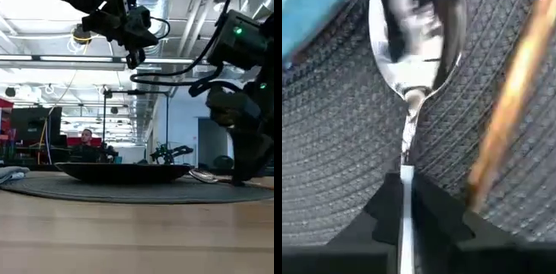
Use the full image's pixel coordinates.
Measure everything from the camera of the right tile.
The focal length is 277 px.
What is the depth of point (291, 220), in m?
0.13
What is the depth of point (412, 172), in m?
0.10
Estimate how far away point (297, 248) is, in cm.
3.5
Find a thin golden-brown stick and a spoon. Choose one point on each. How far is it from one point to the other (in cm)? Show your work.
Thin golden-brown stick: at (520, 88), depth ≈ 9.3 cm
Spoon: at (415, 30), depth ≈ 9.8 cm
Offset in the image plane ≈ 4.1 cm
Depth offset = 9.8 − 9.3 = 0.5 cm
Distance = √(offset in the image plane² + depth offset²) = √(4.1² + 0.5²) = 4.1 cm
